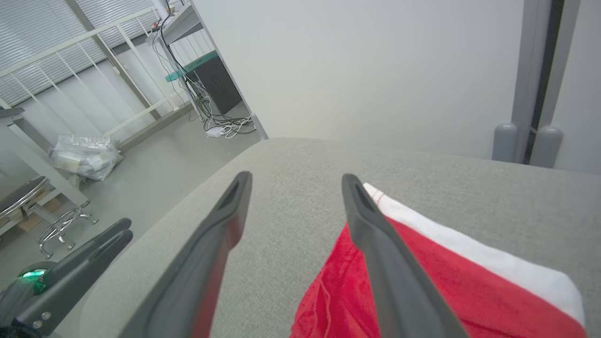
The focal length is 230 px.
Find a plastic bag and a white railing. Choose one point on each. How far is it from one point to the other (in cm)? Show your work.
Plastic bag: pixel (85, 157), depth ≈ 196.8 cm
White railing: pixel (91, 34), depth ≈ 192.7 cm
Gap in the image plane ≈ 108.6 cm
Depth gap = 196.8 - 192.7 = 4.1 cm
Straight-line distance = √(gap in the image plane² + depth gap²) = √(108.6² + 4.1²) = 108.7 cm
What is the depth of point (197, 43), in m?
2.230
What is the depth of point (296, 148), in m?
0.487
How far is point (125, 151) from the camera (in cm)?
241.5
